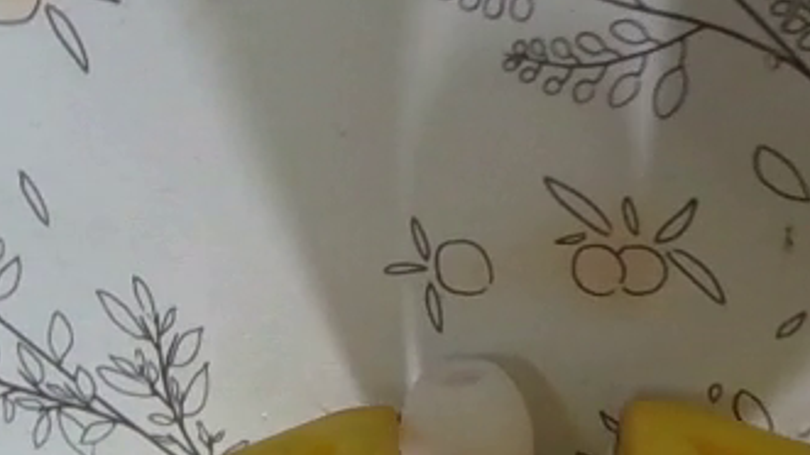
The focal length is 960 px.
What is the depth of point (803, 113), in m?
0.09
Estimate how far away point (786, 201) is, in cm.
8.6
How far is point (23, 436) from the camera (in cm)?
10.1
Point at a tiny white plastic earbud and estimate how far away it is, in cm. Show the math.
Position in the image: (466, 436)
Edges: (402, 421), (529, 421)
Apparent size = 529 - 402 = 127 px
True size ≈ 1.2 cm
Depth = focal length * true size / apparent size = 960 * 1.2 / 127 = 9.1 cm
